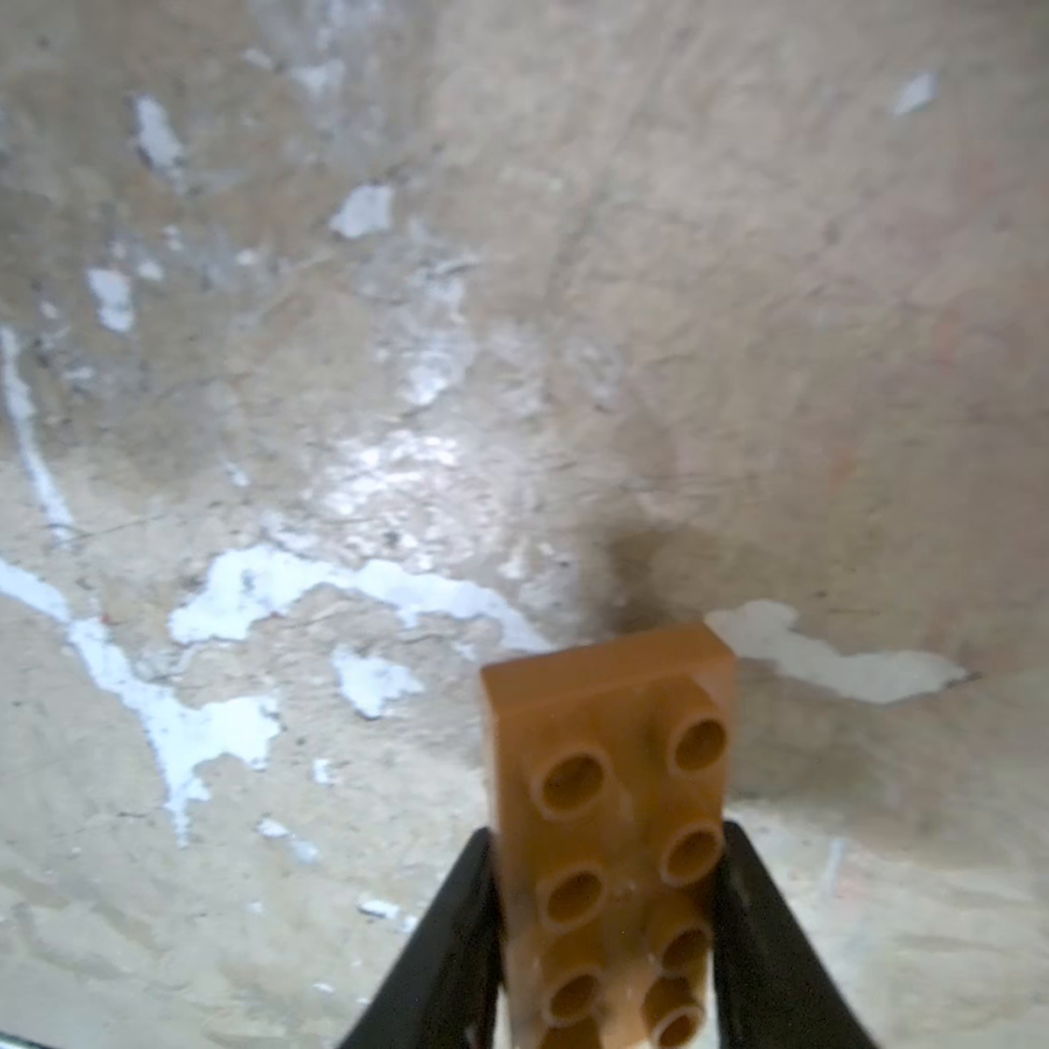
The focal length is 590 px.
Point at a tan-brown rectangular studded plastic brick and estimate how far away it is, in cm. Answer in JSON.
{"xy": [607, 719], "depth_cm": 7.0}
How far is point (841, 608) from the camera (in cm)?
8.8
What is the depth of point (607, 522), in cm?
8.7
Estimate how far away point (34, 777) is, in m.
0.121
